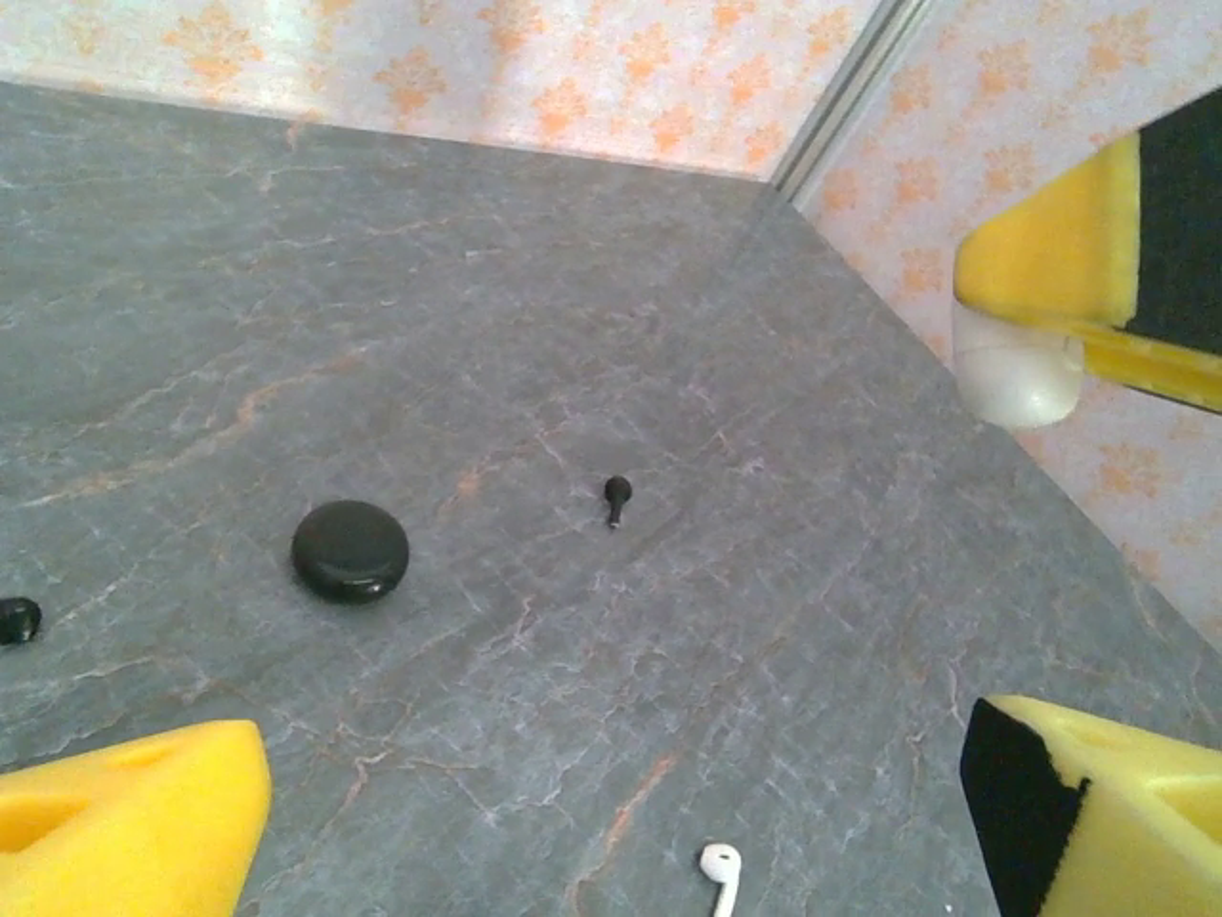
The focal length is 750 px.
<question>The black case at pixel x=348, y=551 width?</question>
<answer>Approximately 1.8 in.</answer>
<question>Kindly provide the distance between the white earbud at pixel x=720, y=870 and the white case at pixel x=1012, y=373.</question>
<answer>Roughly 9.5 in in a straight line.</answer>
<question>Please estimate how far the black earbud at pixel x=615, y=497 lies from the black case at pixel x=348, y=551.</question>
<answer>The distance is about 6.2 in.</answer>
<question>Between the white earbud at pixel x=720, y=870 and the black earbud at pixel x=615, y=497, which is at greater depth?</question>
<answer>The black earbud is farther.</answer>
<question>Looking at this photo, is the black case at pixel x=348, y=551 or the white case at pixel x=1012, y=373 farther from where the picture was taken?</question>
<answer>That's the black case.</answer>
